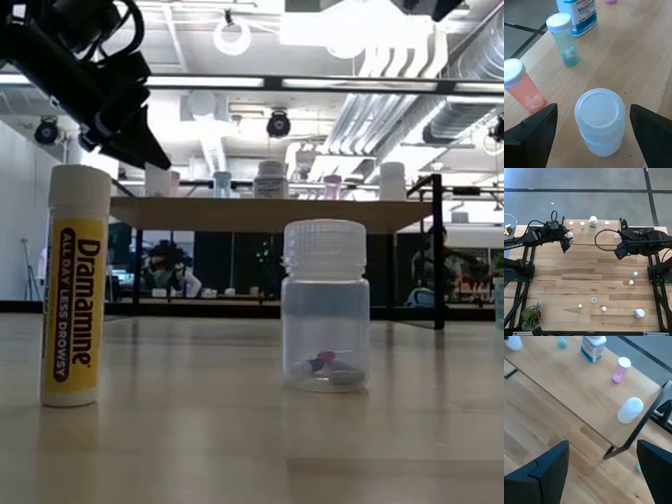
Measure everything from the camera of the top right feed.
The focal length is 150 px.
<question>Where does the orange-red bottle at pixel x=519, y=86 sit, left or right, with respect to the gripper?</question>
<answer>Left.</answer>
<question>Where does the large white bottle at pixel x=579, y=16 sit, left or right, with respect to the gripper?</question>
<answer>Left.</answer>
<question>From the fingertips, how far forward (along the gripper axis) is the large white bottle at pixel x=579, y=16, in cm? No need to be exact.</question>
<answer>Around 13 cm.</answer>
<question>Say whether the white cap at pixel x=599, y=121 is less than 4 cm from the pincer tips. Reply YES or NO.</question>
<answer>YES.</answer>
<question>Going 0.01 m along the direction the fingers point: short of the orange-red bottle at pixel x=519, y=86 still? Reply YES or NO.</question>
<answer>YES.</answer>
